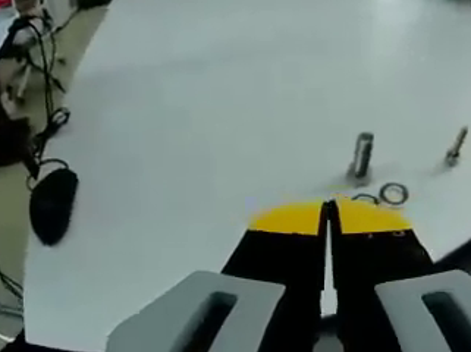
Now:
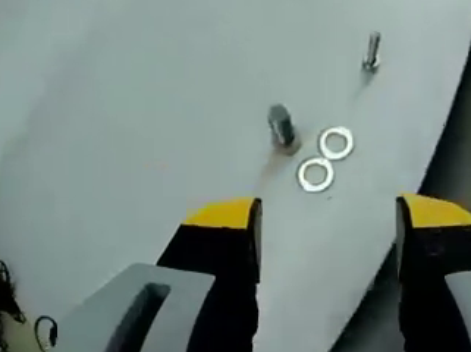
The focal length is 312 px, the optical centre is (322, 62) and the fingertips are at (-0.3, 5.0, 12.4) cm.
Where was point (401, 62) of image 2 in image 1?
out of view
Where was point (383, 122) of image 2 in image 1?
[443, 200]
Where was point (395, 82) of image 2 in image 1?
[467, 178]
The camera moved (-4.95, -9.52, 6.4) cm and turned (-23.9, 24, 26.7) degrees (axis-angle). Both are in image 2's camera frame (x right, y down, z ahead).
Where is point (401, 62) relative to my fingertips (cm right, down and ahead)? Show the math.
Match in image 1: out of view, so can't triangulate
Depth ≈ 36.5 cm
Right of the camera ≈ 9.4 cm
Down from the camera ≈ 0.0 cm
From the fingertips = (right, down, depth) − fingertips = (9.4, 0.0, 36.5) − (-0.3, 5.0, 12.4) = (9.7, -5.0, 24.1) cm
Between the fingers? no
